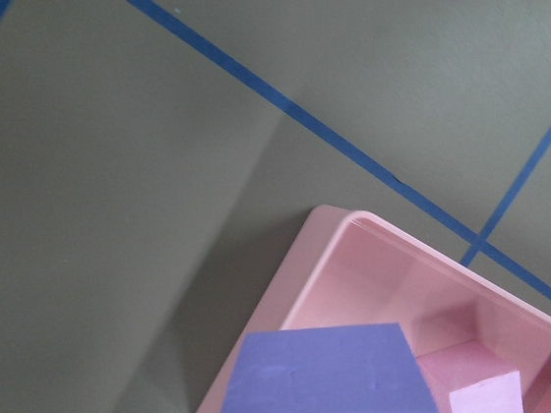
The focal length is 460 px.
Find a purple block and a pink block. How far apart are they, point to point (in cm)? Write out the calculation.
Purple block: pixel (323, 398), depth ≈ 12.1 cm
Pink block: pixel (473, 383), depth ≈ 36.8 cm
Difference across the image ≈ 15.4 cm
Depth difference = 36.8 - 12.1 = 24.7 cm
Straight-line distance = √(difference across the image² + depth difference²) = √(15.4² + 24.7²) = 29.1 cm
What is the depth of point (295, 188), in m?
0.36
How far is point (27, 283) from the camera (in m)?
0.34
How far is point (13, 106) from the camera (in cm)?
31.5
